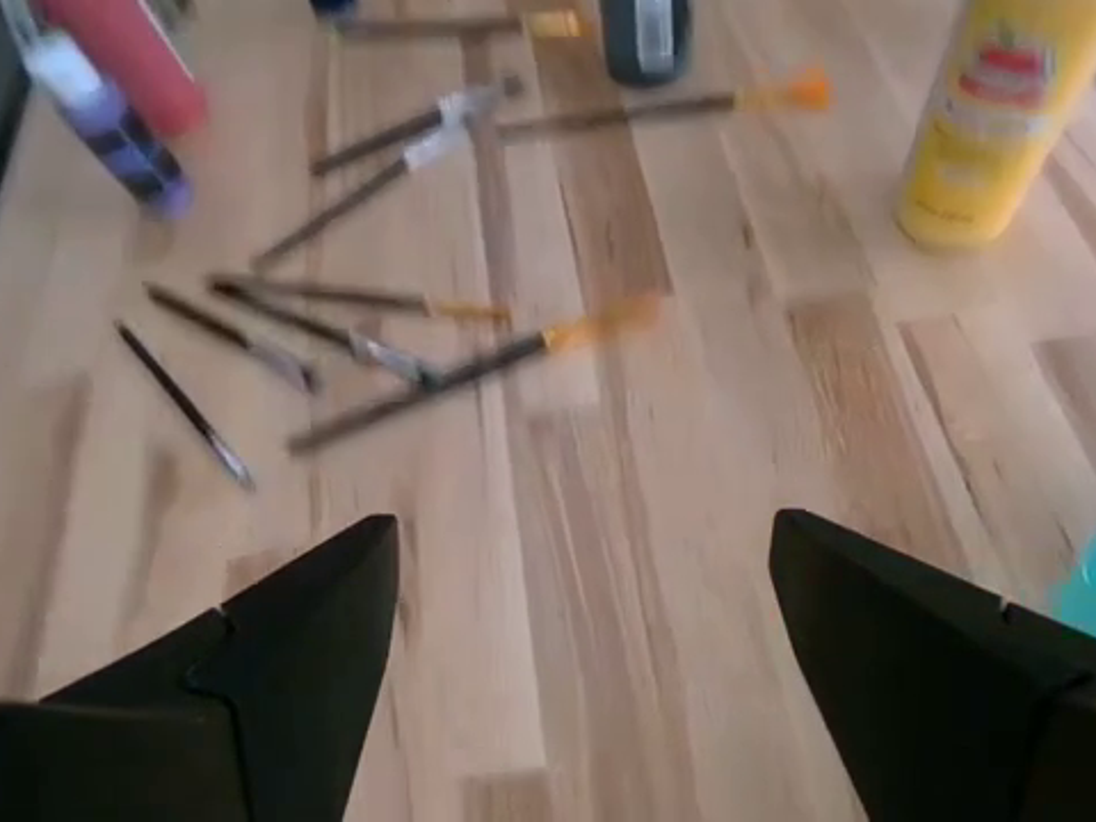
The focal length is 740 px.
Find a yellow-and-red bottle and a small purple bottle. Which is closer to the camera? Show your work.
Yellow-and-red bottle: pixel (1028, 44), depth ≈ 24.1 cm
Small purple bottle: pixel (94, 110), depth ≈ 38.1 cm
Compare the depths: 24.1 < 38.1
Closer to the camera: yellow-and-red bottle
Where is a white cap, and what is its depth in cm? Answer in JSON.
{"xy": [60, 67], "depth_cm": 36.3}
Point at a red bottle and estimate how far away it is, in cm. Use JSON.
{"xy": [156, 81], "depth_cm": 45.0}
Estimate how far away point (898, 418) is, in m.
0.304
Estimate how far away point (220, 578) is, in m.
0.327
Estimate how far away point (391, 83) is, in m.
0.461
